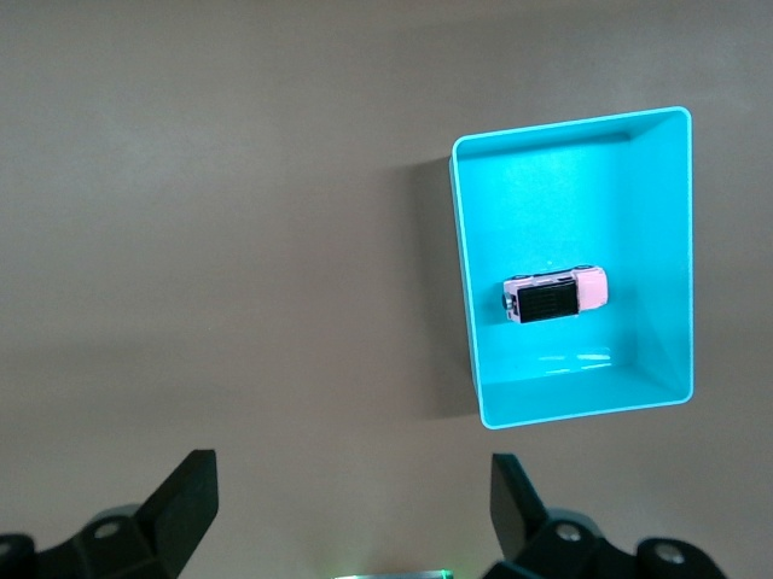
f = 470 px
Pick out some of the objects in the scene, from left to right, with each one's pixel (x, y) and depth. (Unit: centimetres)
1. pink toy car: [547, 296]; 55.0 cm
2. blue plastic bin: [614, 193]; 57.4 cm

